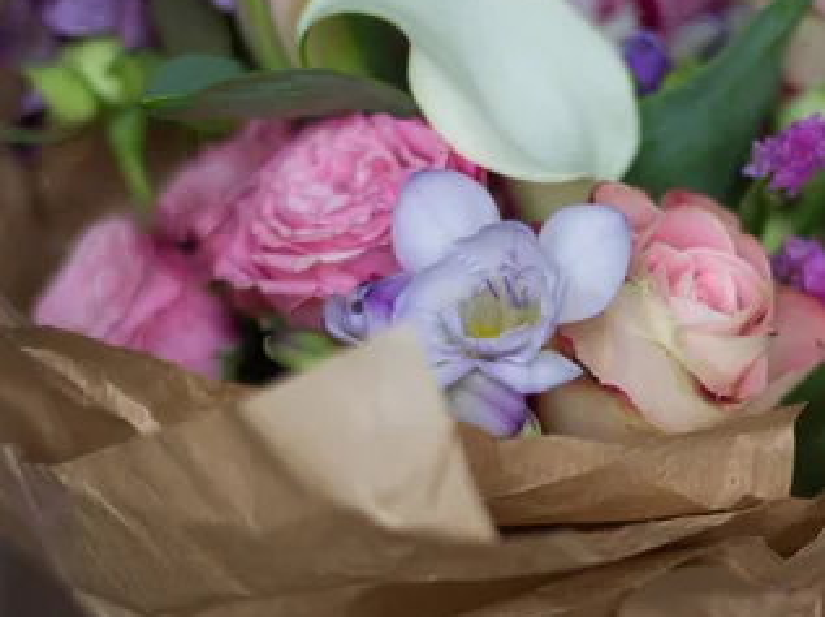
What does the pink rose at column 688, row 326 measure across (cm)?
Answer:
6.0 centimeters
How far does the camera sit from the white petal at column 500, row 68 (cm)?
Answer:
50.4 centimeters
